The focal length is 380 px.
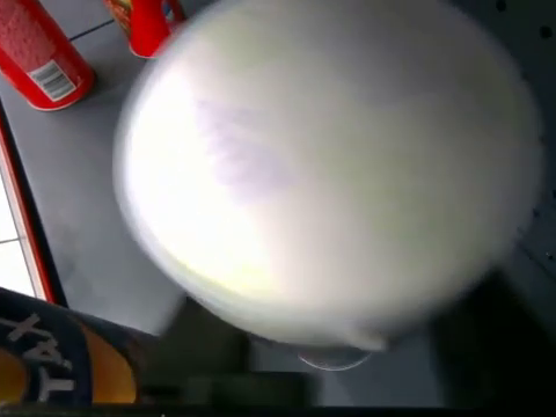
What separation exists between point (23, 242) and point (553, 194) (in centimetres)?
37.0

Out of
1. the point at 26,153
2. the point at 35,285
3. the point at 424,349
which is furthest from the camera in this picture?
the point at 26,153

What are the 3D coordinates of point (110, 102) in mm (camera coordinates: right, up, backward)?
(-156, 99, -368)

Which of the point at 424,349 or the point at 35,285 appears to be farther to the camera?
the point at 35,285

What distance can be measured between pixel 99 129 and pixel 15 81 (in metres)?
0.073

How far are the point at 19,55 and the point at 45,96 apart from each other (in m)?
0.044

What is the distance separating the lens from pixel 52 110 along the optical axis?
1.212 feet

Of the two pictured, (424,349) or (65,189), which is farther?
(65,189)

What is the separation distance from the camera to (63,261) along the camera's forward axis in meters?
0.294

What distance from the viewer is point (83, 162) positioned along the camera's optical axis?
33.8 centimetres

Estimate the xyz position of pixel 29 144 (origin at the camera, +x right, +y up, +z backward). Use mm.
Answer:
(-222, 58, -357)

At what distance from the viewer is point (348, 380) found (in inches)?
8.86

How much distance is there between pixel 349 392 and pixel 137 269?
0.168 meters

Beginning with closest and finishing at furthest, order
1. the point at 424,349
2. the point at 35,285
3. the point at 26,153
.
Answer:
the point at 424,349
the point at 35,285
the point at 26,153

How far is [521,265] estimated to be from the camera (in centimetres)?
24.1

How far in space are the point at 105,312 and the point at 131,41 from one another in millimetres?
247

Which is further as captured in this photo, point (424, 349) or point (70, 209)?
point (70, 209)

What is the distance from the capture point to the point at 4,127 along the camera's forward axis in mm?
373

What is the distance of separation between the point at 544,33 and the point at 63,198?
344mm

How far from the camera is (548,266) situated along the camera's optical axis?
0.765 feet

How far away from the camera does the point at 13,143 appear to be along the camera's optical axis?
36.2 centimetres

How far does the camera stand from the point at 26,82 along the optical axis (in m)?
0.339

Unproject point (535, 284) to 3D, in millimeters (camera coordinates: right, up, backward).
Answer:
(166, -49, -234)
